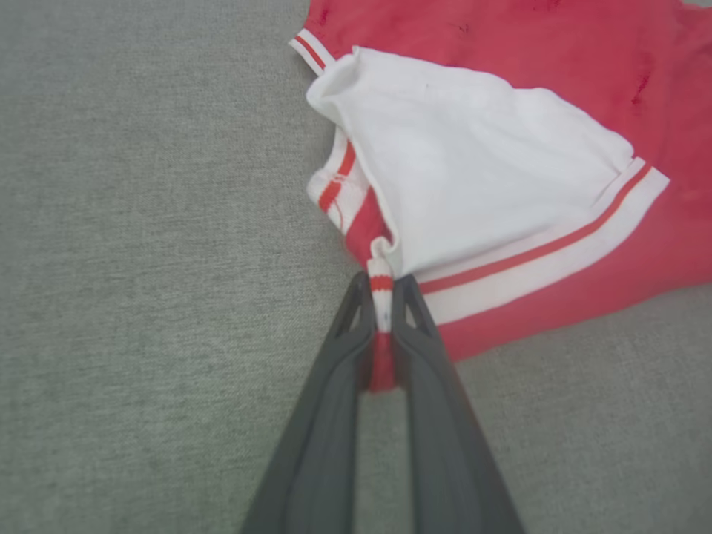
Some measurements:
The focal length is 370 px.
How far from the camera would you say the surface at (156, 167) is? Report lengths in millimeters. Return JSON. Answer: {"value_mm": 172}
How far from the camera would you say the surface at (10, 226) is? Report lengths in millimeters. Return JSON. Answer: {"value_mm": 158}
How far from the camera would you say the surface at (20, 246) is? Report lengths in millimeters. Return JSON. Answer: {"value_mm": 154}
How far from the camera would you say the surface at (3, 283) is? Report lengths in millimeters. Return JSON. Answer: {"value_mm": 149}
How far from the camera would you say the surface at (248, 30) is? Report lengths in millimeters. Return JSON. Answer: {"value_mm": 218}
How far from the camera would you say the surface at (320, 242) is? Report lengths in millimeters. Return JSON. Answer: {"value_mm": 159}
